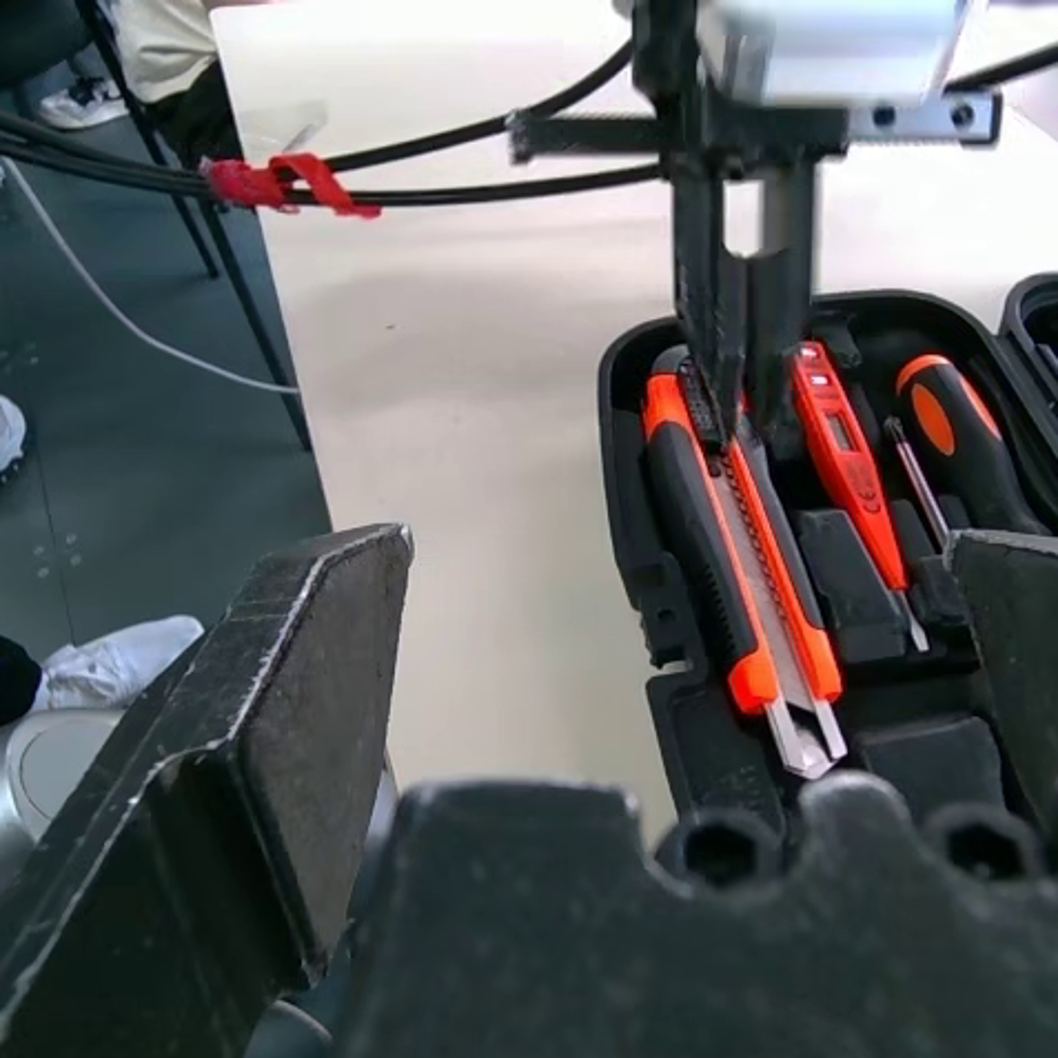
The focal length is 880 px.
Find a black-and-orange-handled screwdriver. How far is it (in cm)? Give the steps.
Position in the image: (957, 438)
Endpoints: (928, 472), (1002, 435)
Apparent size = sqrt((1002 - 928)^2 + (472 - 435)^2) = 83 px
Real size ≈ 2.4 cm
Depth = focal length * real size / apparent size = 880 * 2.4 / 83 = 25.4 cm
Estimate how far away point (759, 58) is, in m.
0.160
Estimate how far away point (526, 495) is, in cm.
28.8
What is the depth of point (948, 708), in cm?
22.8
